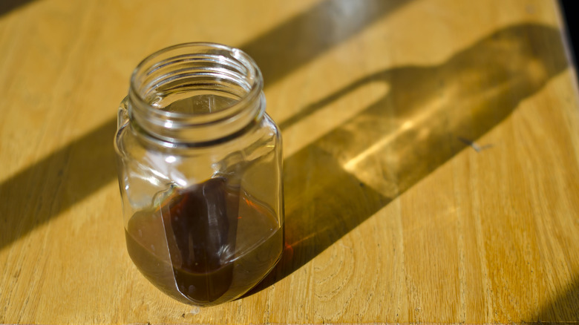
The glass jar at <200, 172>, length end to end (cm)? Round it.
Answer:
Around 13 cm, longest side.
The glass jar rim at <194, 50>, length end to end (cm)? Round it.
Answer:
Around 6 cm, longest side.
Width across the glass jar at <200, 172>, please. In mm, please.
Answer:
Close to 78 mm.
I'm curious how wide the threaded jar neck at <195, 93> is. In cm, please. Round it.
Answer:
Best guess: 7 cm.
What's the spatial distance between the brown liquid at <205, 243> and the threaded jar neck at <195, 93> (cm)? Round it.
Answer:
Roughly 8 cm in a straight line.
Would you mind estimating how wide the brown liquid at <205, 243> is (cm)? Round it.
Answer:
My estimate is 8 cm.
